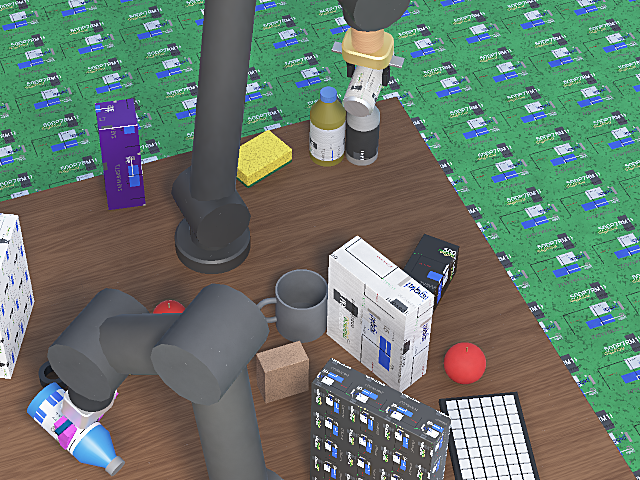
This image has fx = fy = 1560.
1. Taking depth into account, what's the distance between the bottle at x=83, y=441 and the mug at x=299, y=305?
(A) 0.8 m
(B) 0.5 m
B
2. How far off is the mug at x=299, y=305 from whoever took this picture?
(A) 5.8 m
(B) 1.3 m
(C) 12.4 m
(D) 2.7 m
D
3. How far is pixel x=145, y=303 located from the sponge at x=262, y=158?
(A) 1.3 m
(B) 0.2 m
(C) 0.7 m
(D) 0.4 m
D
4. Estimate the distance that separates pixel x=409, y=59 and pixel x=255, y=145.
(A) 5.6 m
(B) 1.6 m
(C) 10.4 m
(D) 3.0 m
B
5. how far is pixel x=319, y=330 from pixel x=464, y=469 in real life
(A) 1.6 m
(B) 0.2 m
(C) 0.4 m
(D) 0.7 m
C
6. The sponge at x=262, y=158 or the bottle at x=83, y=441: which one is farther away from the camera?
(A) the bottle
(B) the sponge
B
